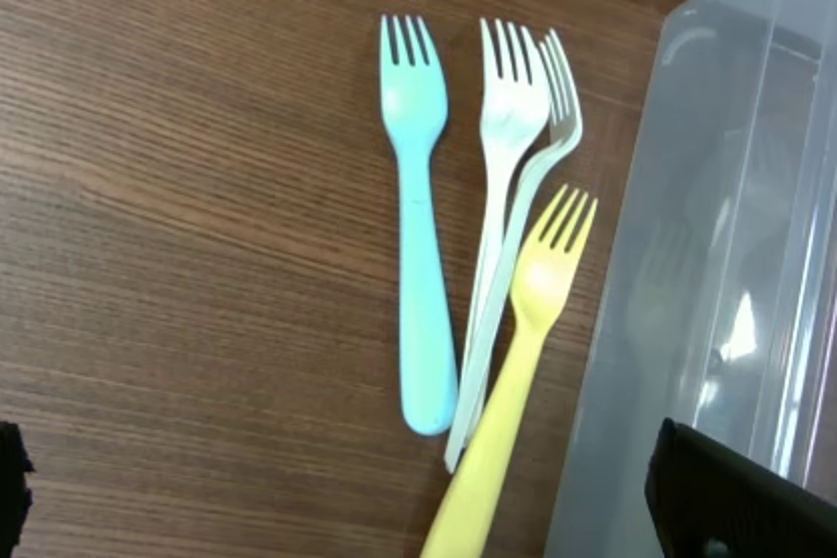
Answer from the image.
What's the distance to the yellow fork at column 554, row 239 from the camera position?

roughly 258 millimeters

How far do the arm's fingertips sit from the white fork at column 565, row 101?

roughly 196 millimeters

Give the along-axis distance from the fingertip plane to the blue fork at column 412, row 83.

roughly 171 millimeters

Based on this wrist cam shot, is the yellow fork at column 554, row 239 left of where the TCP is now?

no

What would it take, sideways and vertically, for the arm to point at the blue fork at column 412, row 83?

right 27 millimeters and up 13 millimeters

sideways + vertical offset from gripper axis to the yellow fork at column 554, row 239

right 85 millimeters and down 47 millimeters

